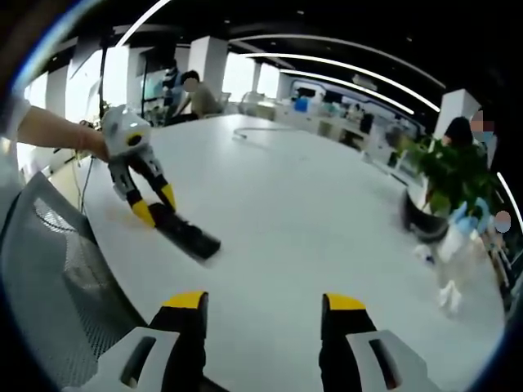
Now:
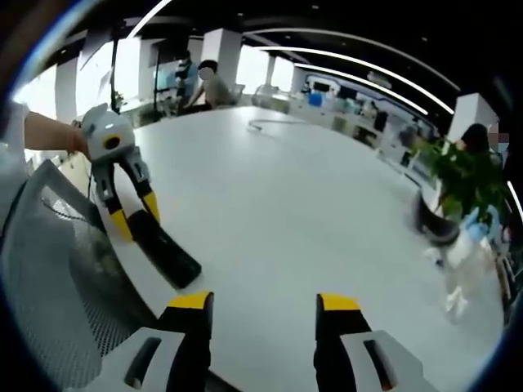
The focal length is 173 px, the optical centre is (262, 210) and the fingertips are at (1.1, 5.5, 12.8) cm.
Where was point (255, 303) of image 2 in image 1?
[249, 303]
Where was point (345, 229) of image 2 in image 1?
[332, 232]
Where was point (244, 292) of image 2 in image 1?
[238, 293]
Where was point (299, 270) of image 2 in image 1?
[291, 272]
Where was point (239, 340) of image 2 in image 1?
[235, 340]
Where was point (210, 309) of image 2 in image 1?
[205, 308]
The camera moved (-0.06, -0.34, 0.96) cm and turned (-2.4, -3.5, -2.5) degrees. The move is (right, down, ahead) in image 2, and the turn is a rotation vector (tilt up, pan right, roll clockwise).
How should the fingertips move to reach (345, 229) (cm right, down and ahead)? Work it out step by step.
Same point in image 1: (332, 232)
Lens distortion: small
With the camera's turn undone = (332, 232) rotated by (2.4, 3.5, 2.5) degrees = (343, 228)
Parallax in x = 343 − 345 = -2 px, too small to triangulate
Depth by eye ≈ 27.7 cm
Right of the camera ≈ 14.5 cm
Down from the camera ≈ 3.5 cm
From the fingertips = (right, down, depth) − fingertips = (14.5, 3.5, 27.7) − (1.1, 5.5, 12.8) = (13.4, -2.0, 14.9) cm
Between the fingers? no
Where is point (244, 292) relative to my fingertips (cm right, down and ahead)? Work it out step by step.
Same point in image 1: (238, 293)
Lens distortion: small
With the camera's turn undone = (238, 293) rotated by (2.4, 3.5, 2.5) degrees = (246, 283)
Parallax in y = 283 − 292 = -9 px, too small to triangulate
Depth by eye ≈ 17.8 cm
Right of the camera ≈ -2.0 cm
Down from the camera ≈ 9.3 cm
From the fingertips = (right, down, depth) − fingertips = (-2.0, 9.3, 17.8) − (1.1, 5.5, 12.8) = (-3.1, 3.8, 5.0) cm
Between the fingers? no
